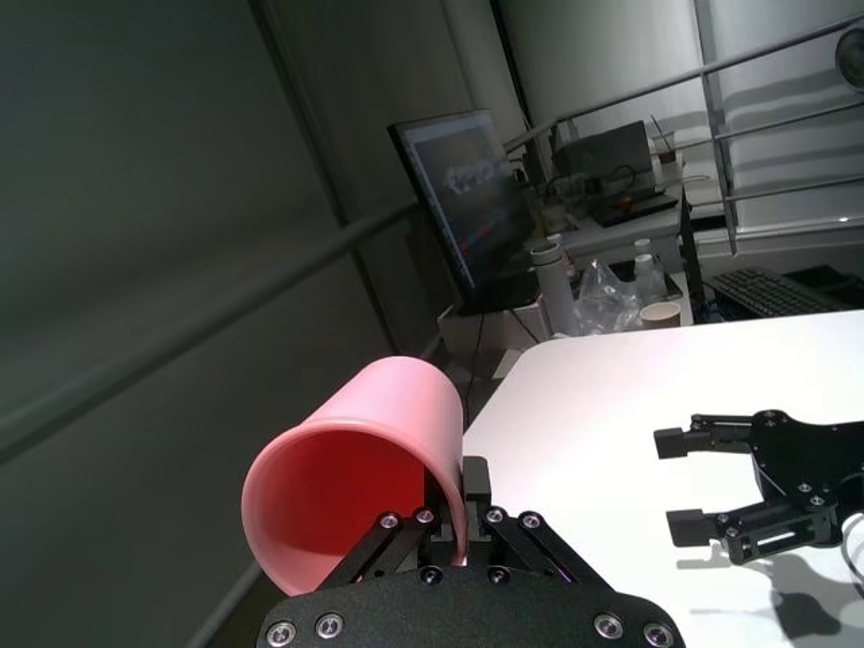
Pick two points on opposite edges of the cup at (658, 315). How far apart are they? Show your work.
True size ≈ 7.0 cm
Opposite edges: (640, 315), (679, 315)
Apparent size = 679 − 640 = 39 px
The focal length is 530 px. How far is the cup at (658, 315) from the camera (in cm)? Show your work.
Depth = focal length × true size / apparent size = 530 × 7.0 / 39 = 95.1 cm
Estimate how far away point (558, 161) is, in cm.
231.9
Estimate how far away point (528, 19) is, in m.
3.01
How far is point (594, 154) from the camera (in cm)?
218.0
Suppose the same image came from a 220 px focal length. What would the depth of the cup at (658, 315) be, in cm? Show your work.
Depth = focal length × true size / apparent size = 220 × 7.0 / 39 = 39.5 cm
